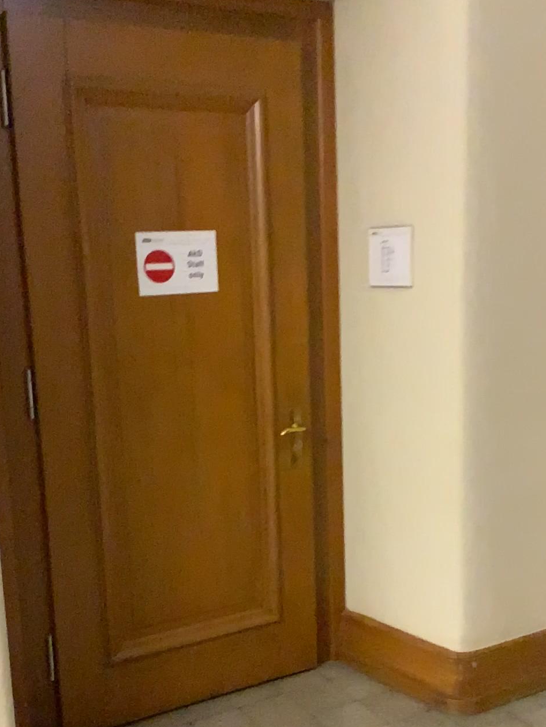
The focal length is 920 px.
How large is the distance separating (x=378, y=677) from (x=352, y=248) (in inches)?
65.2

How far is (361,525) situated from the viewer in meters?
3.58

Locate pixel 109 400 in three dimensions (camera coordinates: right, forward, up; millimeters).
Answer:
(-551, 3101, -125)

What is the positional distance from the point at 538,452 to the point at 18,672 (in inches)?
78.3

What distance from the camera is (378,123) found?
10.9ft

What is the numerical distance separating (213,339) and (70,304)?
0.54 metres

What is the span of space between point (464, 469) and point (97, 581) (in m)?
1.34

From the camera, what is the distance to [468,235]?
123 inches

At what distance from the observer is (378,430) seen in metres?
3.47

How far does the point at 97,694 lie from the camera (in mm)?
3174

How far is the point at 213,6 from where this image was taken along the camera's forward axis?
125 inches

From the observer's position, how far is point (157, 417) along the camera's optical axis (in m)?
3.21

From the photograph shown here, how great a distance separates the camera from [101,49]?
9.80ft

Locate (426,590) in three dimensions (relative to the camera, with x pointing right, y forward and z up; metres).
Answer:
(0.56, 3.32, -0.83)

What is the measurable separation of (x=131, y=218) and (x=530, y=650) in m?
2.13

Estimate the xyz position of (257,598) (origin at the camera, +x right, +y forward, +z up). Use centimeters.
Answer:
(-6, 348, -91)

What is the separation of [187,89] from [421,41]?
31.2 inches

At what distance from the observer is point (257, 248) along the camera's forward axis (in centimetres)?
336
